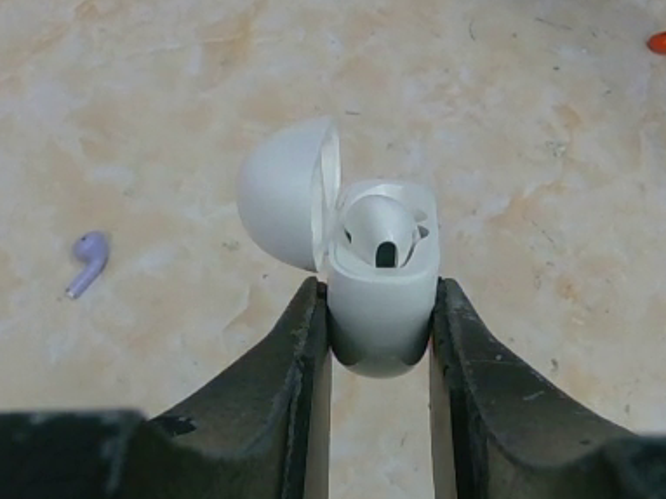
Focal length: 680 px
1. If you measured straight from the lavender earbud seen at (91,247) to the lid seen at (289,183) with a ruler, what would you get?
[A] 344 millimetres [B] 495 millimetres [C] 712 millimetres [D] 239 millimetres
D
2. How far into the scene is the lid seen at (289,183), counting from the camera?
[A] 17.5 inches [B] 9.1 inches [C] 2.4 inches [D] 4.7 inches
D
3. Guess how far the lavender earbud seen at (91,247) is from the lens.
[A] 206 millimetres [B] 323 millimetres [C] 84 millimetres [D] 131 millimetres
B
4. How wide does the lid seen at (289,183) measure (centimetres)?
1.9 centimetres
